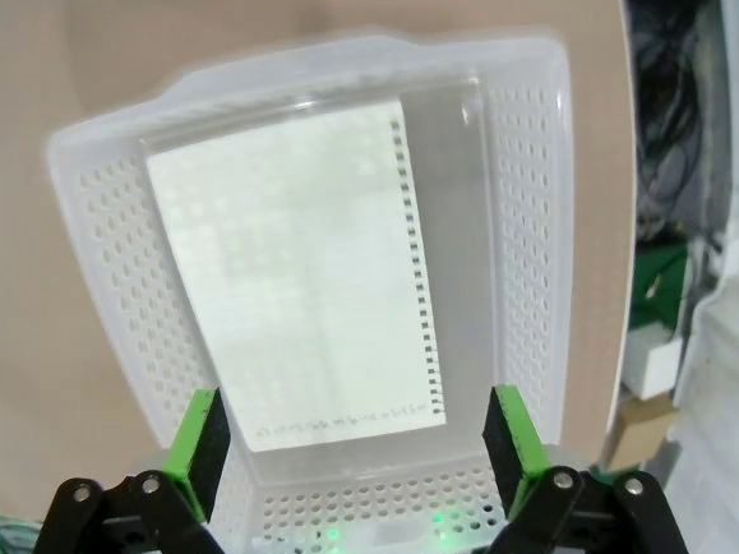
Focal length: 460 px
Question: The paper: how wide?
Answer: 13.9 cm

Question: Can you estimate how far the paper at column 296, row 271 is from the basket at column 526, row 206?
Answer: 12.9 cm

